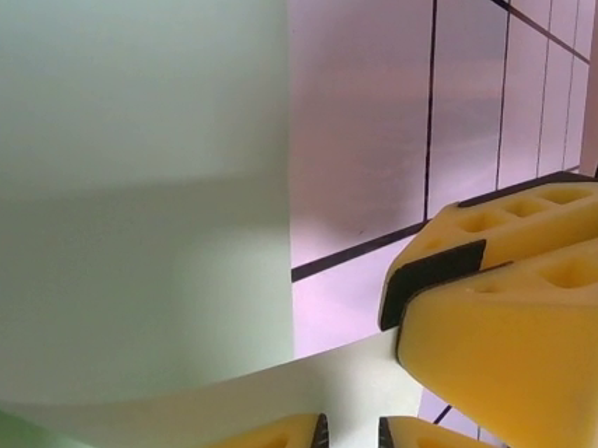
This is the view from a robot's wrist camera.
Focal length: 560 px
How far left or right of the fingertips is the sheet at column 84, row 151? 4.5 centimeters left or so.
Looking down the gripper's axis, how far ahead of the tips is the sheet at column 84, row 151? Close to 2.0 centimeters.
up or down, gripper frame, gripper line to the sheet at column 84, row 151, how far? Estimate: 4.4 centimeters up.
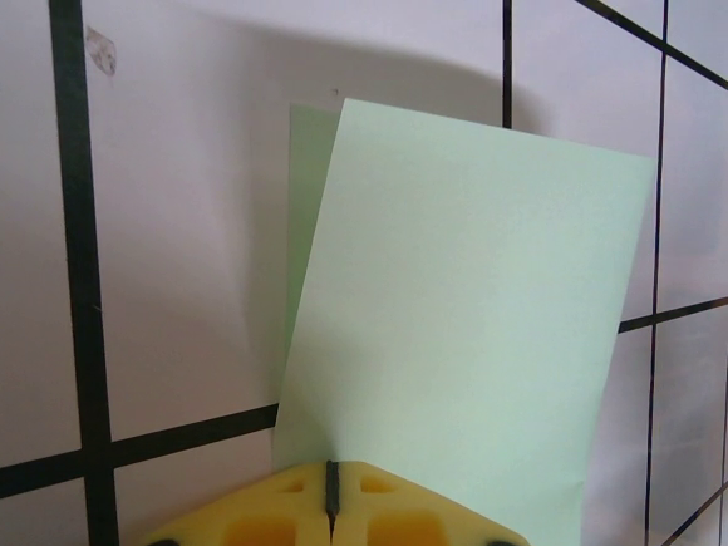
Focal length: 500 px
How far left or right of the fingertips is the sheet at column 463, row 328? 2.5 centimeters right or so.
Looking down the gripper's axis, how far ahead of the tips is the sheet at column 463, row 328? Close to 1.4 centimeters.
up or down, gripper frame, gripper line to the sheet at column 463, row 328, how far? Estimate: 2.6 centimeters up.
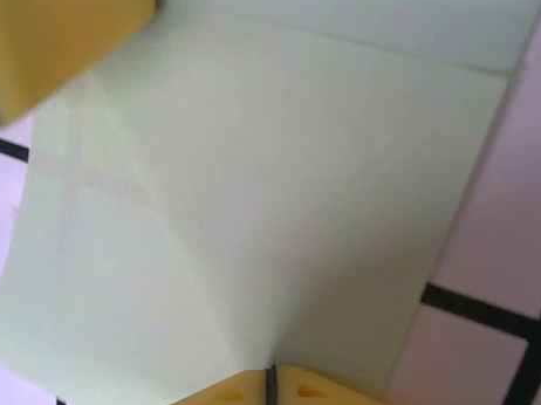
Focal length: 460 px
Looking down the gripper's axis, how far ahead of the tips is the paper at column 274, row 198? Close to 1.2 centimeters.
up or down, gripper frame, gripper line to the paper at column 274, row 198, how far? Estimate: 3.8 centimeters up.
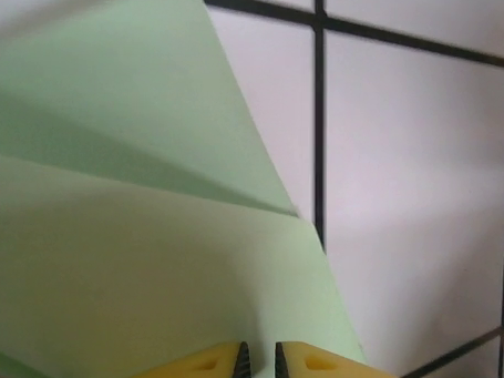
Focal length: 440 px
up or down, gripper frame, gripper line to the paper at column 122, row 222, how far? Estimate: 3.4 centimeters up.
